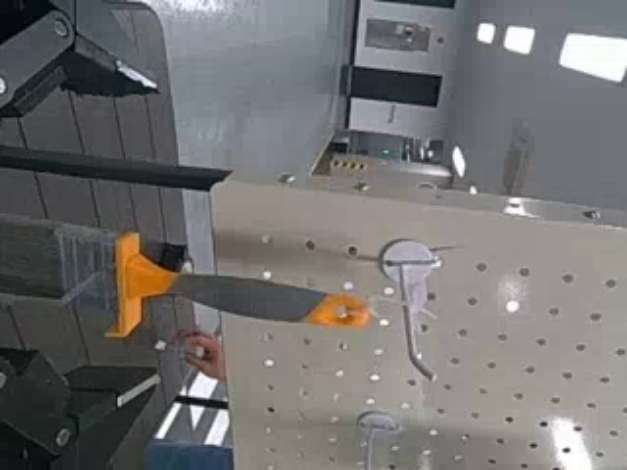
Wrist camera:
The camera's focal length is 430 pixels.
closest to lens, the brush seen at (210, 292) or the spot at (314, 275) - the brush seen at (210, 292)
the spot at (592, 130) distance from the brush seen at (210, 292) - 3.50 m
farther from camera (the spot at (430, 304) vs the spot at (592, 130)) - the spot at (592, 130)
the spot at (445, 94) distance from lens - 6.72 m
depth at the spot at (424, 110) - 6.88 m
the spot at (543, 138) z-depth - 3.65 m
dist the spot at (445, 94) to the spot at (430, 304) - 7.14 m
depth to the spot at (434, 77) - 6.70 m
